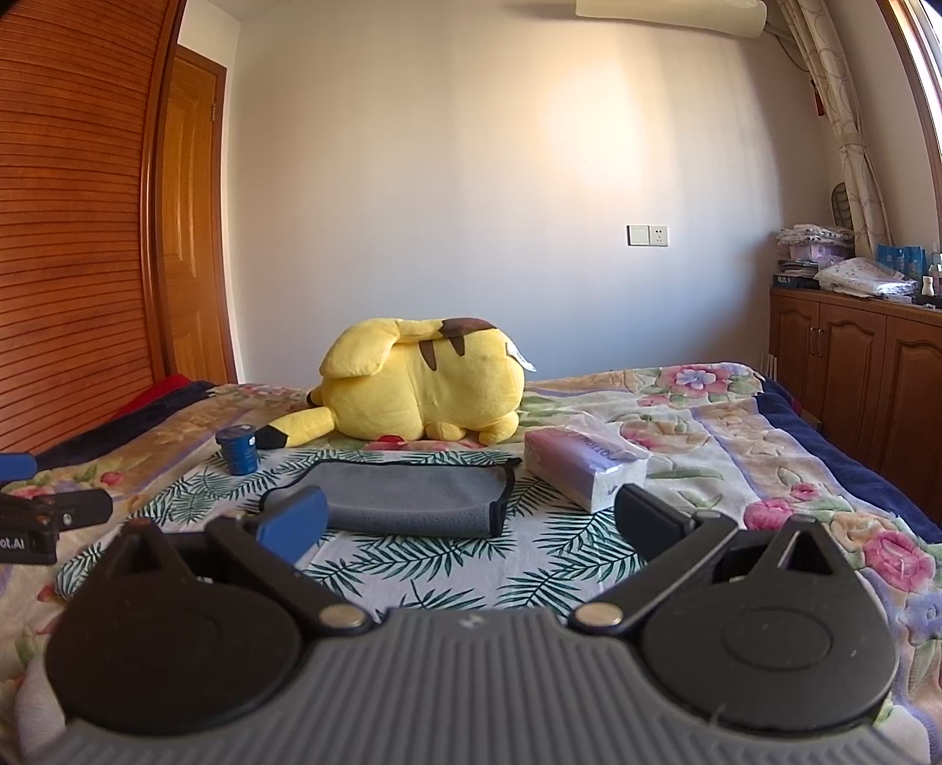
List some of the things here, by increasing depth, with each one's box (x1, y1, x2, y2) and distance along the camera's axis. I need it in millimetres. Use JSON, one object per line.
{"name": "gray folded cloth", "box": [259, 459, 520, 538], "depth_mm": 508}
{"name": "blue can", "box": [215, 424, 258, 475], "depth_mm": 574}
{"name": "floral blanket", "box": [0, 364, 942, 763], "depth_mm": 701}
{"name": "yellow plush toy", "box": [256, 318, 534, 449], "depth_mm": 751}
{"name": "wooden door", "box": [770, 295, 819, 416], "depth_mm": 1342}
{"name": "white wall socket", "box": [649, 226, 669, 247], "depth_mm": 1543}
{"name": "wooden door", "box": [160, 46, 236, 383], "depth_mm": 1621}

